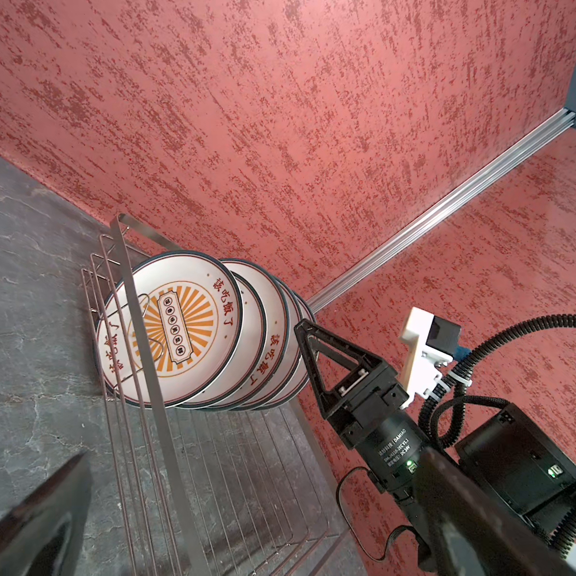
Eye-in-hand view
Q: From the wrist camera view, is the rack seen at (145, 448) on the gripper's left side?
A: yes
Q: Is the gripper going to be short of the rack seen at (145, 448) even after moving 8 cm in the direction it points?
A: yes
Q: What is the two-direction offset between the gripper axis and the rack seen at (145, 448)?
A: 12.0 cm to the left / 23.4 cm down
